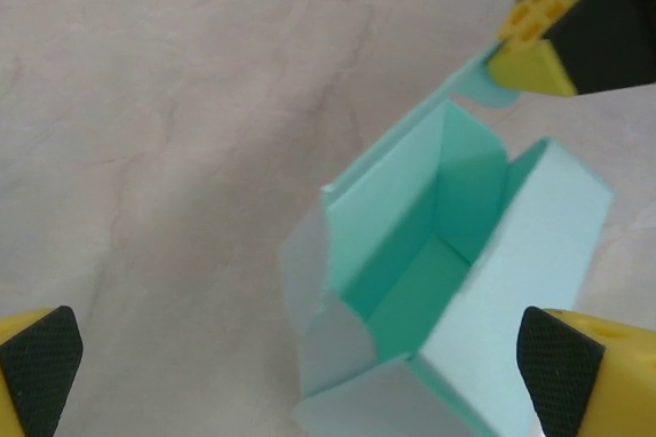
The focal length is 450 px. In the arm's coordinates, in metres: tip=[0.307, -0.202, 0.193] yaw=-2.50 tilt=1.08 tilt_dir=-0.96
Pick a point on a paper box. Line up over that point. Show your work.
Paper box: at (417, 264)
Spot straight below the gripper: (278, 425)
Error right in the image ≈ 0.088 m
Error up in the image ≈ 0.089 m
Image right, in the arm's axes = (cos(yaw), sin(yaw)) = (cos(-2.50), sin(-2.50)) = (-0.801, -0.598)
Image up, in the arm's axes = (-sin(yaw), cos(yaw)) = (0.598, -0.801)
Move = error right × image right + error up × image up = 0.088 × (-0.801, -0.598) + 0.089 × (0.598, -0.801) = (-0.017, -0.124) m
New position = tip + move = (0.307, -0.202) + (-0.017, -0.124) = (0.290, -0.326) m
Distance to move = √((-0.017)² + (-0.124)²) = 0.125 m
Lined up already (within 0.02 m)? 0.125 ≥ 0.02, so no
